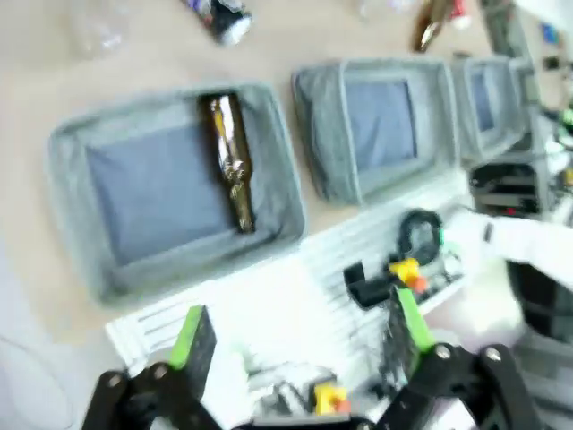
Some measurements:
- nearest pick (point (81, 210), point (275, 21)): Point (81, 210)
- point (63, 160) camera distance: 31.3 cm
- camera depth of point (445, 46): 63.9 cm
